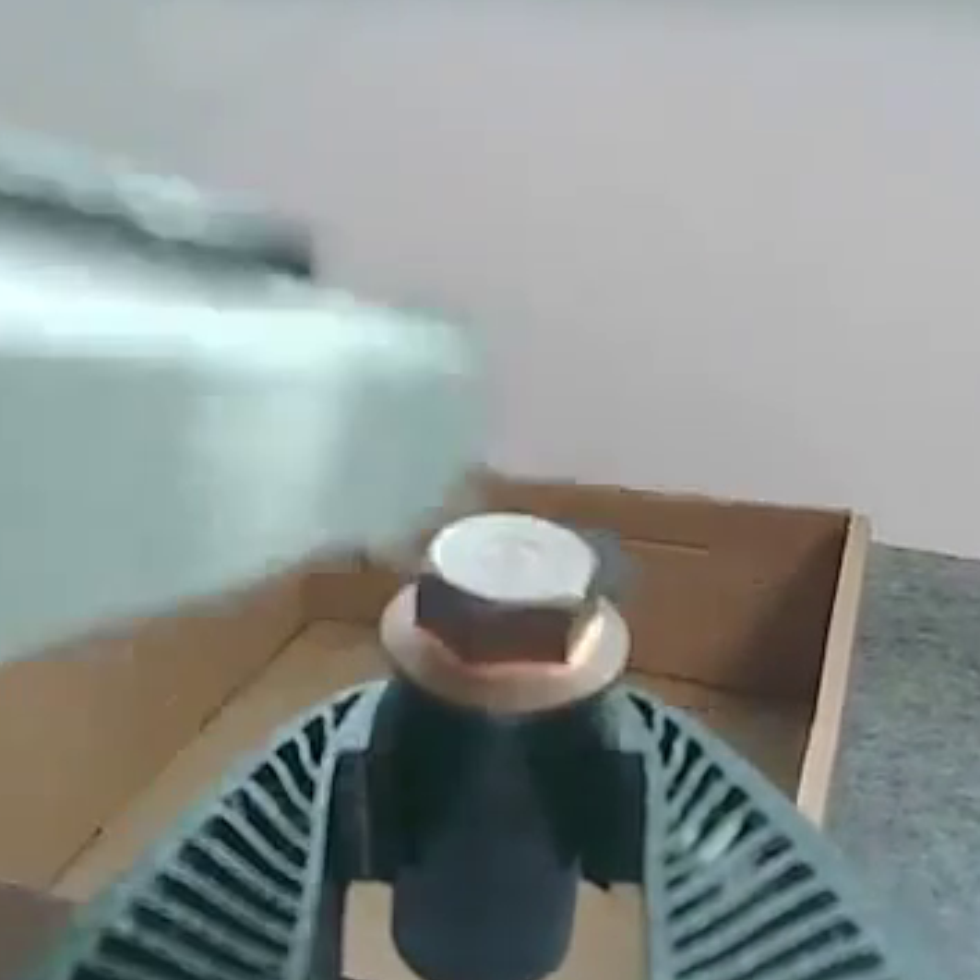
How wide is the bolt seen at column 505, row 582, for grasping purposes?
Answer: 0.6 inches.
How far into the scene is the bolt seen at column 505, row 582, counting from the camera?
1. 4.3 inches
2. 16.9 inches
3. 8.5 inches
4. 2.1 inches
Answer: 1
